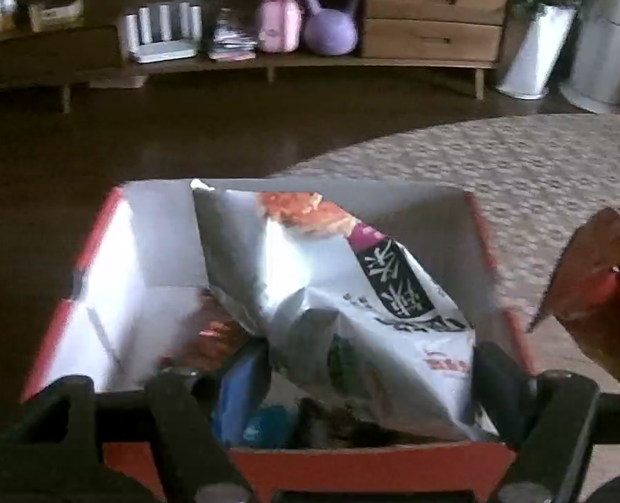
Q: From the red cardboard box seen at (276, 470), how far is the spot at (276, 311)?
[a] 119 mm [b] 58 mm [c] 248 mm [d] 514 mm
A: a
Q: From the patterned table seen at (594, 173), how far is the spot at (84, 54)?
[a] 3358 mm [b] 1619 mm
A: b
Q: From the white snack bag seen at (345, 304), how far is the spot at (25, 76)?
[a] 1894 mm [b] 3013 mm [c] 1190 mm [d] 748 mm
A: a
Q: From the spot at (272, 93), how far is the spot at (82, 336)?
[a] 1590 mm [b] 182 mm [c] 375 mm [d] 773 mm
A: a
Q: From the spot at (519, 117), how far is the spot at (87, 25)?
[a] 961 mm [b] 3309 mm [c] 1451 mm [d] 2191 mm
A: c
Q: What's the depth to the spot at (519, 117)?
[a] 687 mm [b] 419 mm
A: a
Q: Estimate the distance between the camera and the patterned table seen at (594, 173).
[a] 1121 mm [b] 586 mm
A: b
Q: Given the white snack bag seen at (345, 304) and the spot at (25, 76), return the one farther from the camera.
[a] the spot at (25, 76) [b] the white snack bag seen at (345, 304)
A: a
